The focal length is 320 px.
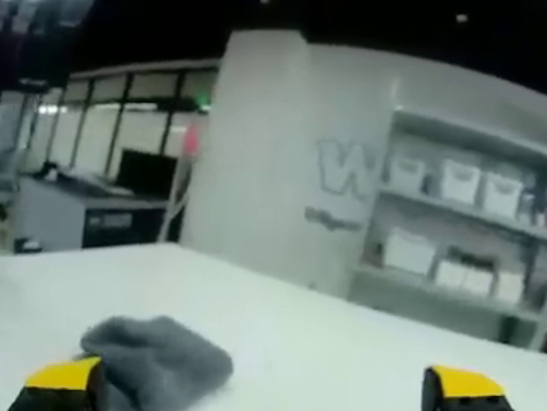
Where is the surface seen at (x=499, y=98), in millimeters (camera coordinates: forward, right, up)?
(2258, 2059, 993)

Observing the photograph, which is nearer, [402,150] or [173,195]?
[402,150]

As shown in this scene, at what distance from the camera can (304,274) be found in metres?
2.81

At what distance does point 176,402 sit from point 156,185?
11.655 feet

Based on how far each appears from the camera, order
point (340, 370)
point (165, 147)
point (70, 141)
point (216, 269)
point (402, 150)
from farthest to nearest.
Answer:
point (70, 141) > point (165, 147) > point (402, 150) > point (216, 269) > point (340, 370)

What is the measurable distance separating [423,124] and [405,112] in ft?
0.77

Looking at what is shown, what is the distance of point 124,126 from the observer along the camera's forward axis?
13.489 feet

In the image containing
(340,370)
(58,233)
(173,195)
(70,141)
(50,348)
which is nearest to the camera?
(50,348)

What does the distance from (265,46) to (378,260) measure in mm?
2247

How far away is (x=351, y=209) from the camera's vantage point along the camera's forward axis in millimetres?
2710

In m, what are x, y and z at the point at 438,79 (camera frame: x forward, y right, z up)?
(2.467, 1.508, 1.159)

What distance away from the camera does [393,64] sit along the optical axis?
102.80 inches

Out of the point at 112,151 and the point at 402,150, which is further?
the point at 112,151

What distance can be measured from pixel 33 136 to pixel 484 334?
734.8cm

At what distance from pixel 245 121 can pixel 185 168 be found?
714 millimetres

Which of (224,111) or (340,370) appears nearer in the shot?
(340,370)

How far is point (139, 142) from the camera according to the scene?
13.162ft

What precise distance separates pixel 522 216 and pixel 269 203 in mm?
2304

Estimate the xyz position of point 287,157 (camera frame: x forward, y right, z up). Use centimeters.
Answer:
(286.7, 13.2, 43.0)

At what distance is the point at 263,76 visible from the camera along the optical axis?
9.475 ft

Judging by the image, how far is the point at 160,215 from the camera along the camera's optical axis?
2841 mm

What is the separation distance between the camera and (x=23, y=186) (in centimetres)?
218.4

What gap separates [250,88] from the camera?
9.563 ft
